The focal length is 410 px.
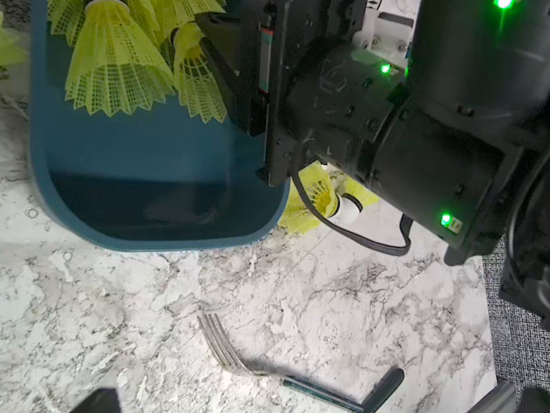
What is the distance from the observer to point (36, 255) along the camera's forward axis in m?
0.25

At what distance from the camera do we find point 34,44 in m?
0.19

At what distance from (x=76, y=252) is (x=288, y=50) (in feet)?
0.59

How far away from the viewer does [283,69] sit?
0.18m

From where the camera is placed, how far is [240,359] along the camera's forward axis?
1.043ft

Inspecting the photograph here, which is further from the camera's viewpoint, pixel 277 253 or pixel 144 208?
pixel 277 253

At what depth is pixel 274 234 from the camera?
14.75 inches

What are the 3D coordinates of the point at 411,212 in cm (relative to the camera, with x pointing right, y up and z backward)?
(5.6, -0.2, -16.1)

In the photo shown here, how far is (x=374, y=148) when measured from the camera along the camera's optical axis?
0.16 meters

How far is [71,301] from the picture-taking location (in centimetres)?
26.4

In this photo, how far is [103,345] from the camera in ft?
0.90

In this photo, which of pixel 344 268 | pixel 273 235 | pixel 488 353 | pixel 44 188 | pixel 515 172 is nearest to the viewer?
pixel 515 172

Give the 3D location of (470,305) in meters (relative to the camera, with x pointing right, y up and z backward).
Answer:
(0.313, -0.145, -0.634)

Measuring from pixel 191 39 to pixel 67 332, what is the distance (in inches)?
7.16

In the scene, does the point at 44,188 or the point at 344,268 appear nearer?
the point at 44,188

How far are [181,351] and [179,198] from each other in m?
0.10

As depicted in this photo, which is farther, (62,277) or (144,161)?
(144,161)

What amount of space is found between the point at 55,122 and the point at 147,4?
0.09 m

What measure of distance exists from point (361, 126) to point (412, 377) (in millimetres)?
430

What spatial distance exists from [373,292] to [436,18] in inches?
15.19

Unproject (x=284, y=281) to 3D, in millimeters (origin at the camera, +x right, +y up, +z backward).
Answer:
(11, -63, -379)

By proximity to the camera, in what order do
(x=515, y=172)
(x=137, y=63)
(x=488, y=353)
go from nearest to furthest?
(x=515, y=172)
(x=137, y=63)
(x=488, y=353)

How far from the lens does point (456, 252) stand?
0.524 feet
